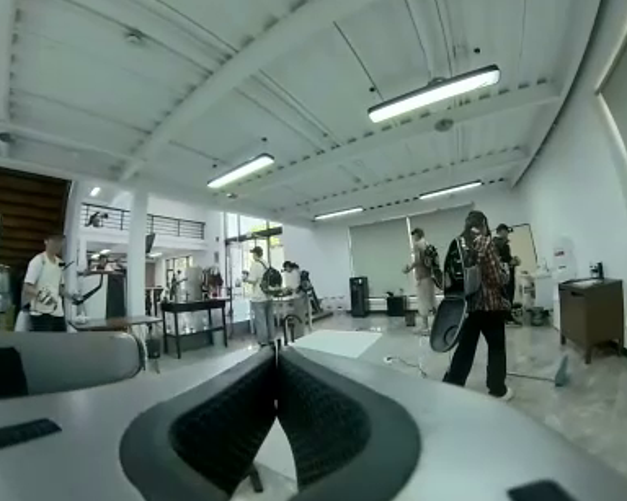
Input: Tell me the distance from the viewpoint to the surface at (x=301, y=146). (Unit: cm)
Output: ~316.5 centimeters
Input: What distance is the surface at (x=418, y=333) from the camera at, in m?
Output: ~4.418 meters
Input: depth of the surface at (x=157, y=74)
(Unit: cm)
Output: ~154.6 centimeters
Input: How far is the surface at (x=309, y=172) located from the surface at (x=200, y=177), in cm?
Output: ~184.4 centimeters
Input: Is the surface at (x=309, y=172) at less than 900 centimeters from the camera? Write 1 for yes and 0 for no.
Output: 1
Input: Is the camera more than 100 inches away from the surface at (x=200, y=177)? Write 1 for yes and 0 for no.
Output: 1
